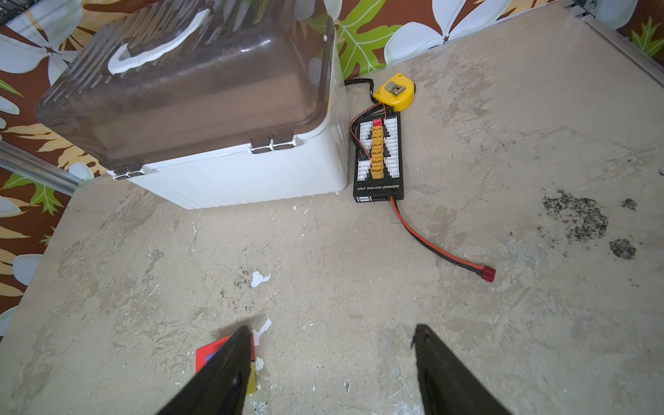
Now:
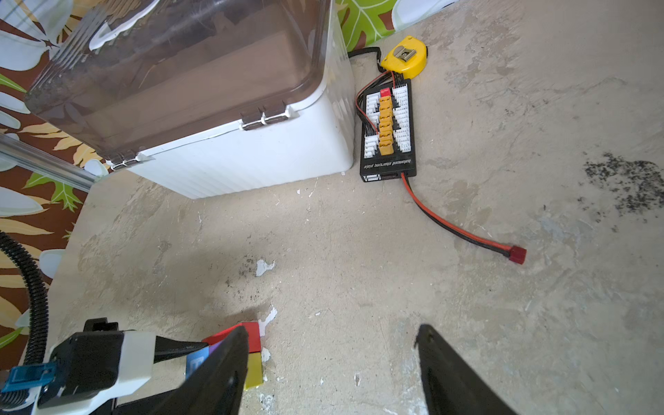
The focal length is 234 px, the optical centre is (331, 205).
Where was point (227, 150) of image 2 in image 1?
[231, 168]
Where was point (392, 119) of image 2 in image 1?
[382, 147]
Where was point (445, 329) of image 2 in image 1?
hidden
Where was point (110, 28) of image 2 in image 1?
[130, 52]
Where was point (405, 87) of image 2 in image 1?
[395, 119]
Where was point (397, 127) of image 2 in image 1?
[388, 154]
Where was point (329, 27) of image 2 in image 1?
[332, 68]
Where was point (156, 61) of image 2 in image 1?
[177, 89]
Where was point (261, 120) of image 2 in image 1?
[270, 146]
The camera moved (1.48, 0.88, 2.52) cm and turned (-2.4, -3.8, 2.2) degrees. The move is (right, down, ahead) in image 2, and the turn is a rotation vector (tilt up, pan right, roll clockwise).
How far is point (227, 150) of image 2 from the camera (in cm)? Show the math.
Same point in image 1: (231, 168)
Lens distortion: small
Without the rotation = (231, 168) rotated by (2.4, 3.8, -2.2) degrees = (247, 162)
Parallax in x = 247 - 227 = 20 px
Pixels from centre = 247 - 331 = -84 px
Depth = (focal length · move right - pixels from centre · move ahead) / parallax = (234 · 1.48 - (-84) · 2.52) / 20 = (346.32 - (-211.68)) / 20 = 558 / 20 = 27.9 cm
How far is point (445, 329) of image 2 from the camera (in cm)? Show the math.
Same point in image 1: hidden, so can't triangulate
Depth by eye ≈ 21.6 cm
